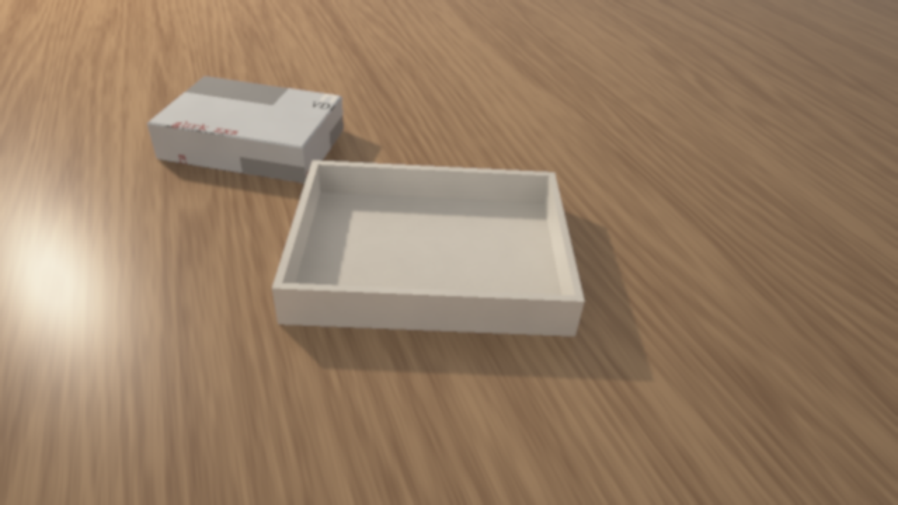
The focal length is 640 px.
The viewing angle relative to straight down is 50°.
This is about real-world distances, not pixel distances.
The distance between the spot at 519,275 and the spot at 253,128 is 0.155 meters.
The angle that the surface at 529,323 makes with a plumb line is 0°.
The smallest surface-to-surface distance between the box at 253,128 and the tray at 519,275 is 0.009 meters.
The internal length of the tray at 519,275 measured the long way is 0.111 meters.
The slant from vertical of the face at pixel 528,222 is 90°.
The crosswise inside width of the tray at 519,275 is 0.084 meters.
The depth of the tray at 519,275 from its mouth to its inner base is 0.016 meters.
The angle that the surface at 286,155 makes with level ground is 90°.
